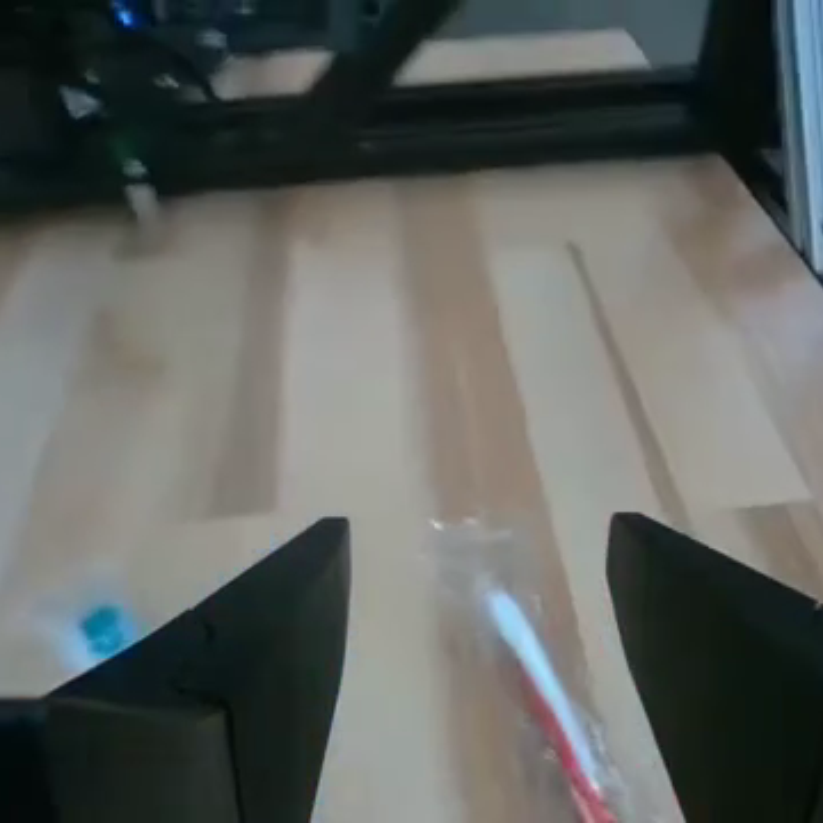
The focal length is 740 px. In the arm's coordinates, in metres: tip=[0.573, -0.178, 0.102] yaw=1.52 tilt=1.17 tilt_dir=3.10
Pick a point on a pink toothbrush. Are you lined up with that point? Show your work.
Pink toothbrush: pixel (536, 689)
Going straight down, the gripper lands at: (482, 806)
Gap right in the picture: about 0.017 m
Gap up in the picture: about 0.030 m
Picture right, in the arm's axes = (cos(yaw), sin(yaw)) = (cos(1.52), sin(1.52)) = (0.051, 0.999)
Picture up, in the arm's axes = (-sin(yaw), cos(yaw)) = (-0.999, 0.051)
Move = gap right * picture right + gap up * picture up = 0.017 * (0.051, 0.999) + 0.030 * (-0.999, 0.051) = (-0.029, 0.019) m
Goal = tip + move = (0.573, -0.178) + (-0.029, 0.019) = (0.544, -0.159) m
Distance to move = sqrt((-0.029)^2 + 0.019^2) = 0.035 m
Lined up (within 0.02 m)? 0.035 >= 0.02, so no
